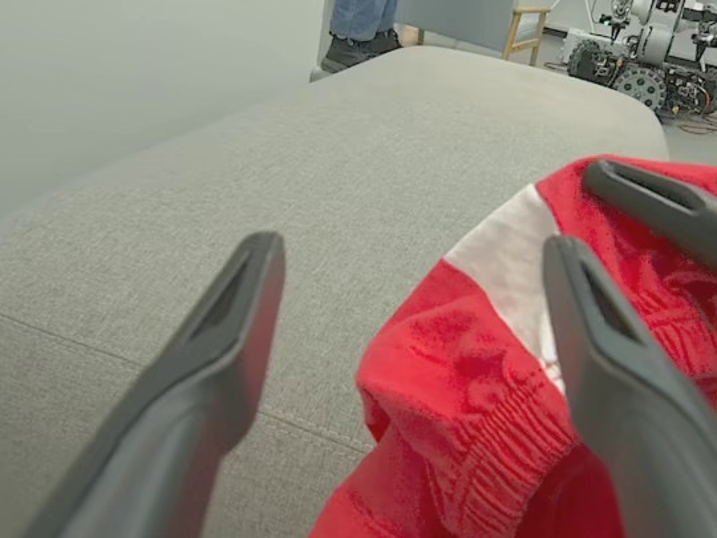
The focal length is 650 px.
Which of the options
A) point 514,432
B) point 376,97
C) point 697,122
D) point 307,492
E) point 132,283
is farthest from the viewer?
point 697,122

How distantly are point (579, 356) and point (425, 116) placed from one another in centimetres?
68.0

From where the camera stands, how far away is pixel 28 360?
390 mm

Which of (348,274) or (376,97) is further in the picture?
(376,97)

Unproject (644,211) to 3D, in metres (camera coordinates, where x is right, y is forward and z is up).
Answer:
(0.071, 0.155, 0.014)

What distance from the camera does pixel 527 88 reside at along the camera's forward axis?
3.207 ft

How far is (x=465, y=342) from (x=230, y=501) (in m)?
0.26

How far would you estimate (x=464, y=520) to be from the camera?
122 millimetres

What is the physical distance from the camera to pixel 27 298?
408 mm

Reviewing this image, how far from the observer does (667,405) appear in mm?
70

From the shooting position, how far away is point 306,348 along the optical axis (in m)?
0.38

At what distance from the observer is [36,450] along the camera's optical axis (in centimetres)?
38.4

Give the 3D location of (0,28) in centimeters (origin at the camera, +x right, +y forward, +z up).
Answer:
(-38.3, 69.1, 25.8)

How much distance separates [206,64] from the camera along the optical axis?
1.06 metres

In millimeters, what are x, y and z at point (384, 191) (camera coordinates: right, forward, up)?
(23, 537, 65)

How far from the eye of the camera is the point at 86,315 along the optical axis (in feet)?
1.30

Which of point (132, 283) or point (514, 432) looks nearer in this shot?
point (514, 432)

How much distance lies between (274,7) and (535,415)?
121.4 cm

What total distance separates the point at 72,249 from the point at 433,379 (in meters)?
0.37

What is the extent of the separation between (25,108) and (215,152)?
1.072 feet

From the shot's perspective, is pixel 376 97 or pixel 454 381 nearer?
pixel 454 381

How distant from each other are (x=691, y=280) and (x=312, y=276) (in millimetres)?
293

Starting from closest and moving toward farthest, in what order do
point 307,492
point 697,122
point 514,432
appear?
1. point 514,432
2. point 307,492
3. point 697,122
